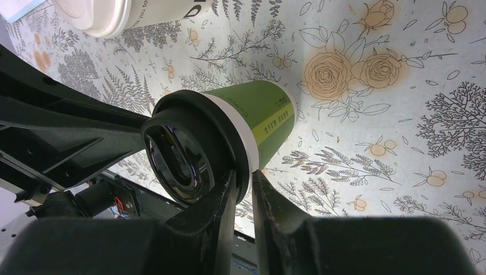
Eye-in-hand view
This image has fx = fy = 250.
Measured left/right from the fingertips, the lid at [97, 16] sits 10 centimeters left.
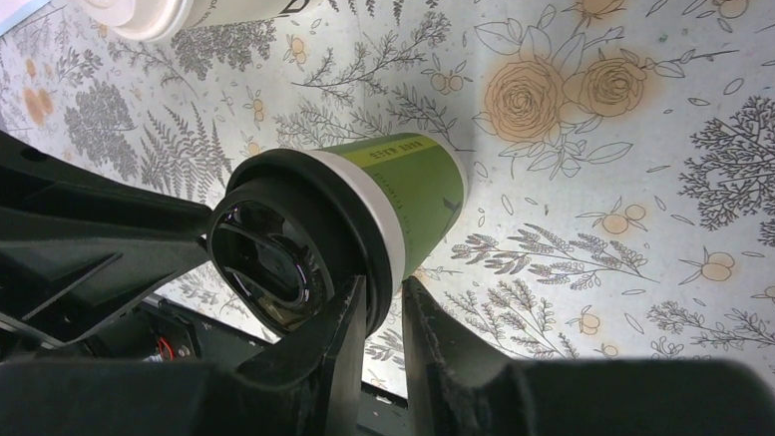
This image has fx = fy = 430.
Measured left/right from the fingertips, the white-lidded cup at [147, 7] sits 10 centimeters left.
